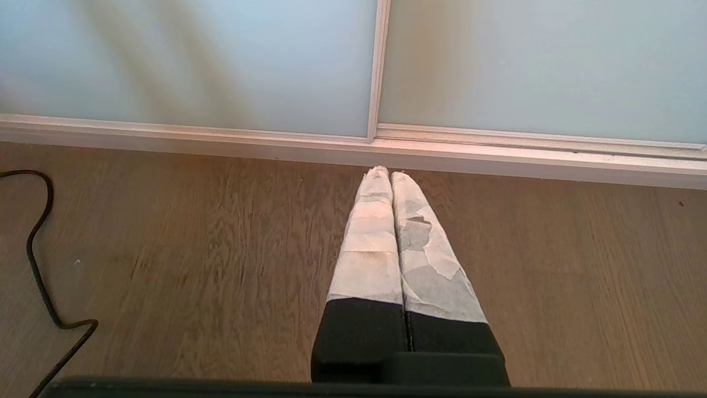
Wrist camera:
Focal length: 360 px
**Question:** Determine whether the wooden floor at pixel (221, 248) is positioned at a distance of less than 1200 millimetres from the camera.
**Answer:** Yep.

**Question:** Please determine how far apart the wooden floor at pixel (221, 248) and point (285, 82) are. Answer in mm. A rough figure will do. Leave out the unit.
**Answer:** 360

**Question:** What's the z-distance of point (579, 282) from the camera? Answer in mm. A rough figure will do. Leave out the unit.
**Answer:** 722

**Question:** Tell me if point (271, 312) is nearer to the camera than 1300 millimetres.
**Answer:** Yep.

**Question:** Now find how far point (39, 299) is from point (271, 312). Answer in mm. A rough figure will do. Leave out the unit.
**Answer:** 451

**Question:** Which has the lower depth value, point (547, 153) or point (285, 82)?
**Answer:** point (285, 82)

